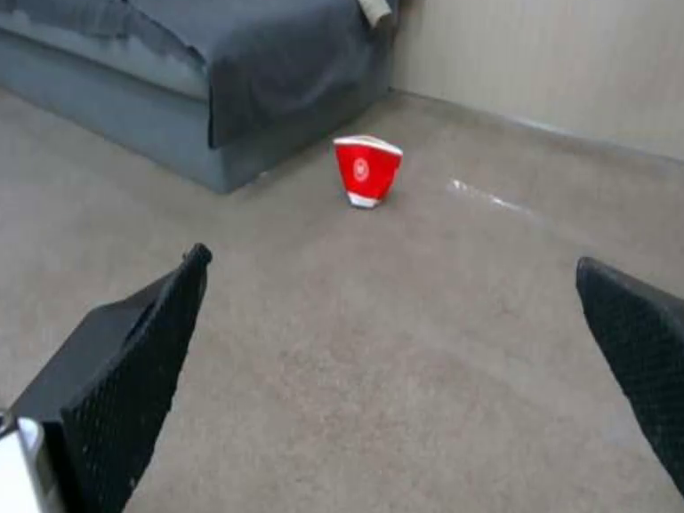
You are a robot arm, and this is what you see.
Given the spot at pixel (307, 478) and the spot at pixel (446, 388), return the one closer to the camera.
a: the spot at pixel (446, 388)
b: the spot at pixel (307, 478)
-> b
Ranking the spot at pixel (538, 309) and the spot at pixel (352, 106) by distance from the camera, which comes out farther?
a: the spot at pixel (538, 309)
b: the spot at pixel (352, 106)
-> b
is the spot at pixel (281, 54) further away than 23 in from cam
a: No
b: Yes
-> b
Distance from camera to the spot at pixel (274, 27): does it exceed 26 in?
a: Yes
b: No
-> a
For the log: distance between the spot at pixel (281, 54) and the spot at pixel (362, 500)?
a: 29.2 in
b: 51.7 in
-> a
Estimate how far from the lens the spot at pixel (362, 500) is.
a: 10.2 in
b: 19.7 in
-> b
